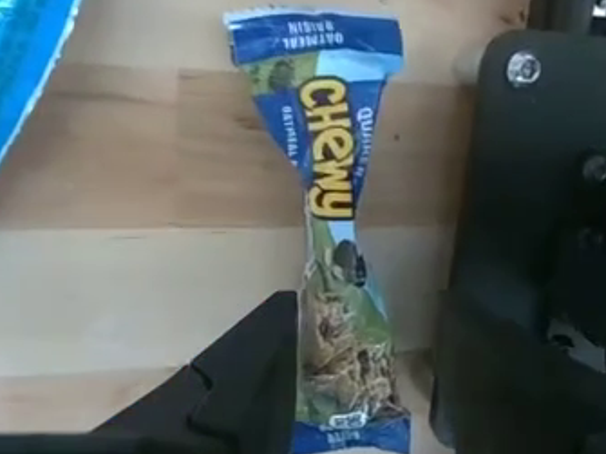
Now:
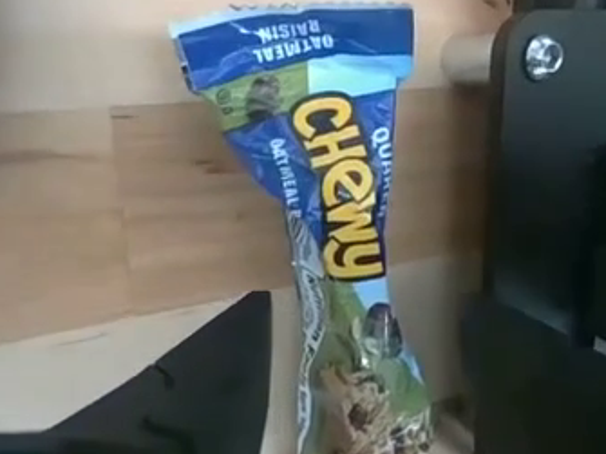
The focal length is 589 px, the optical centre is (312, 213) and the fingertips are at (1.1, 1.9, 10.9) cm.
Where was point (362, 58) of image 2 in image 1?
[363, 54]
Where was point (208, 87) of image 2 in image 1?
[245, 62]
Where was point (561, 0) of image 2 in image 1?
[560, 24]
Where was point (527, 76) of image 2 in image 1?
[507, 84]
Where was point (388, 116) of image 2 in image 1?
[373, 100]
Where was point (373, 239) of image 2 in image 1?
[347, 190]
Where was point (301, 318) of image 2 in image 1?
[305, 255]
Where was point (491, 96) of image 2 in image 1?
[476, 97]
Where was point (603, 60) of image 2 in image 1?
[586, 78]
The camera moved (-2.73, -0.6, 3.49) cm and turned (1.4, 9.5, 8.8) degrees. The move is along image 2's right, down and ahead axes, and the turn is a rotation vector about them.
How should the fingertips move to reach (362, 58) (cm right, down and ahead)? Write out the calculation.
Same point in image 1: (363, 54)
Lens distortion: small
Corrected for the turn = (363, 54) rotated by (-1.4, -9.5, -8.8) degrees = (242, 70)
Shift in x = 242 - 362 = -120 px
Pixels from centre = 242 - 312 = -70 px
Depth = (focal length × move right - pixels from centre × move ahead) / shift = (589 × (-2.73) - (-70) × 3.49) / (-120) = (-1607.97 - (-244.3)) / (-120) = -1363.67 / (-120) = 11.4 cm
Right of the camera = (x - centre x) × depth / focal length = (362 - 312) × 11.4 / 589 = 1.0 cm
Down from the camera = (y - centre y) × depth / focal length = (58 - 213) × 11.4 / 589 = -3.0 cm
From the fingertips = (right, down, depth) - fingertips = (1.0, -3.0, 11.4) - (1.1, 1.9, 10.9) = (-0.1, -4.9, 0.5) cm
Between the fingers? no
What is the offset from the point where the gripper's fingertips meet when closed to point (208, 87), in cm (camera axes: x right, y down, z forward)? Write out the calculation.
Same point in image 1: (245, 62)
Lens distortion: small
Corrected for the turn = (245, 62) rotated by (-1.4, -9.5, -8.8) degrees = (122, 92)
Shift in x = 122 - 208 = -86 px
Pixels from centre = 122 - 312 = -190 px
Depth = (focal length × move right - pixels from centre × move ahead) / shift = (589 × (-2.73) - (-190) × 3.49) / (-86) = (-1607.97 - (-663.1)) / (-86) = -944.87 / (-86) = 11.0 cm
Right of the camera = (x - centre x) × depth / focal length = (208 - 312) × 11.0 / 589 = -1.9 cm
Down from the camera = (y - centre y) × depth / focal length = (87 - 213) × 11.0 / 589 = -2.4 cm
From the fingertips = (right, down, depth) - fingertips = (-1.9, -2.4, 11.0) - (1.1, 1.9, 10.9) = (-3.0, -4.3, 0.1) cm
Between the fingers? no
